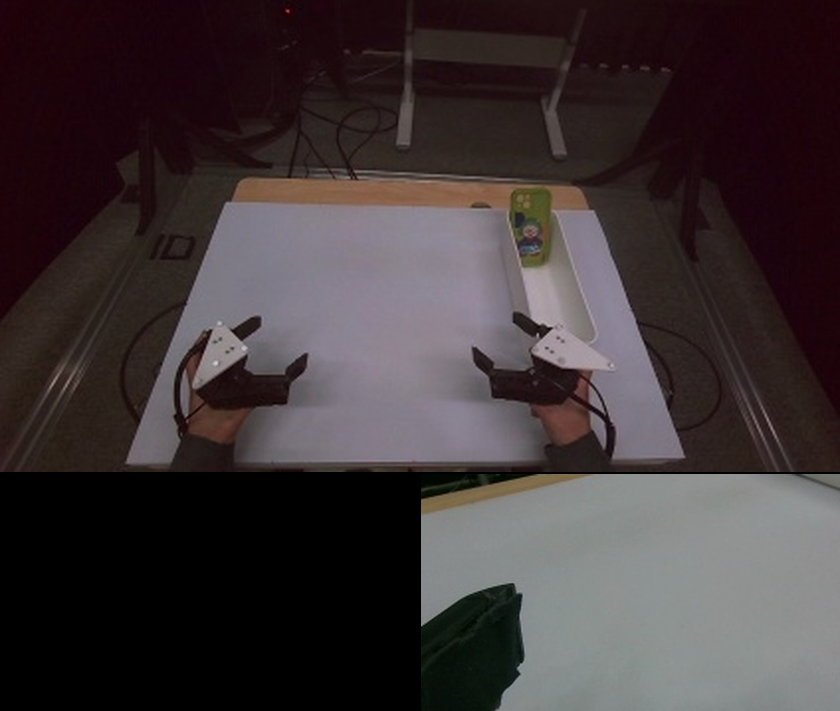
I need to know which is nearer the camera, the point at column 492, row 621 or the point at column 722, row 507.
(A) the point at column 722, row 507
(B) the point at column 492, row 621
(B) the point at column 492, row 621
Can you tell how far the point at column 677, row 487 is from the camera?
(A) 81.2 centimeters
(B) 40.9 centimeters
(B) 40.9 centimeters
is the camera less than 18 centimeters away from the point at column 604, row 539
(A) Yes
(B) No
(B) No
